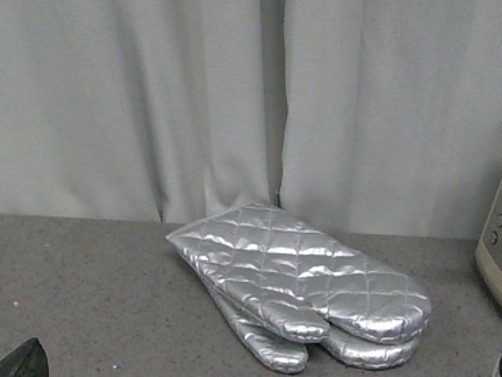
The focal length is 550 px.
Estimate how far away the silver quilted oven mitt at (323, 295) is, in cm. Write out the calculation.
Physical size ≈ 26.7 cm
Endpoints: (189, 224), (410, 341)
Size in pixels = √((410 − 189)² + (341 − 224)²) = 250 px
Distance = focal length × physical size / size in pixels = 550 × 26.7 / 250 = 58.7 cm
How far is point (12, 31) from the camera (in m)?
0.58
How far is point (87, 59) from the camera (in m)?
0.59
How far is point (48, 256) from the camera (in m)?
0.63
